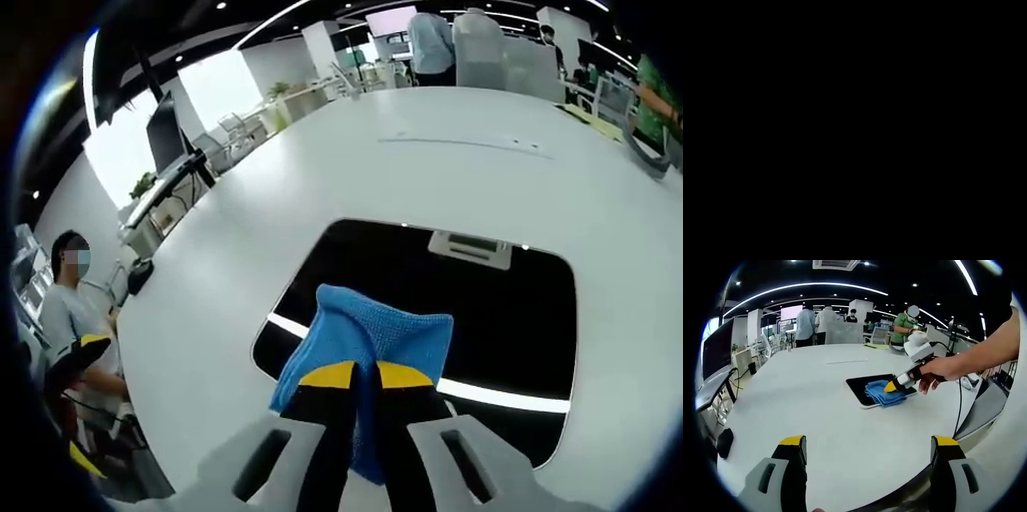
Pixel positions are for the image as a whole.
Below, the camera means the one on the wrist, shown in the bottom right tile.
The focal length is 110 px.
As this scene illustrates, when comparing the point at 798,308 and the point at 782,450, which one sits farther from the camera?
the point at 798,308

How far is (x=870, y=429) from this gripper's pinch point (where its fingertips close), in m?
0.122

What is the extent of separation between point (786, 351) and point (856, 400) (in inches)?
36.90

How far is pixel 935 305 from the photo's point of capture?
11.063ft

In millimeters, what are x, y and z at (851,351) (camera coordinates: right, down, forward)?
(-112, -288, 832)

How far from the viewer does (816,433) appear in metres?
0.208

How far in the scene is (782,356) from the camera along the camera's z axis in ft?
2.202

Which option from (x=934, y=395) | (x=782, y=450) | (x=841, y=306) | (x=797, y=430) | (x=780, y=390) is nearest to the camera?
(x=782, y=450)

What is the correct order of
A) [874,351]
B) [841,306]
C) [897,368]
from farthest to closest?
[841,306]
[874,351]
[897,368]

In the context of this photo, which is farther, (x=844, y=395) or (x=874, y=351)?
(x=874, y=351)

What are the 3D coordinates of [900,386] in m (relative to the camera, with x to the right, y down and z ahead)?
(0.095, -0.005, 0.297)

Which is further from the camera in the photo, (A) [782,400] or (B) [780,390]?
(B) [780,390]

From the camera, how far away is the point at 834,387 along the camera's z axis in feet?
1.217

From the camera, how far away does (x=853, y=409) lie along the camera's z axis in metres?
0.288

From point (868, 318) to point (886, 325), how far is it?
1.536 meters

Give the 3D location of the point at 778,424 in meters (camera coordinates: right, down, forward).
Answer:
(-0.214, 0.088, 0.199)

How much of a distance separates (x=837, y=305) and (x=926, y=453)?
23.356 ft

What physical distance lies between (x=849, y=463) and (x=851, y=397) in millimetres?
201

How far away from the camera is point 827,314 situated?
1723 millimetres

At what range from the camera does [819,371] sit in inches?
18.62

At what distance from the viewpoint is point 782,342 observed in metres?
3.620

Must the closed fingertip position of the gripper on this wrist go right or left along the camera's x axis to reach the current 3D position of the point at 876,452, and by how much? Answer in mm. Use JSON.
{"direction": "right", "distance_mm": 22}

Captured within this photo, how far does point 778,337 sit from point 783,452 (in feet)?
17.324

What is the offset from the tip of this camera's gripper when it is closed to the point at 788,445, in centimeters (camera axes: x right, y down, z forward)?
(-6.8, 0.1, -5.2)

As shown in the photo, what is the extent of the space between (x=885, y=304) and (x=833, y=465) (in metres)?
6.939

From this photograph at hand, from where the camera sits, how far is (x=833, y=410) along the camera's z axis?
275mm

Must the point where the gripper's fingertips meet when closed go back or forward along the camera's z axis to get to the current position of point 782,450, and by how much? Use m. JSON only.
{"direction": "back", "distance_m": 0.061}
